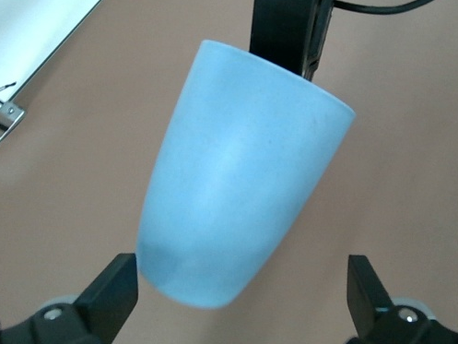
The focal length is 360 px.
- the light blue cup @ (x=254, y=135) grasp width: 7.7 cm
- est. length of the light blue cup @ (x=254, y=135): 12.3 cm
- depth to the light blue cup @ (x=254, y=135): 15.9 cm
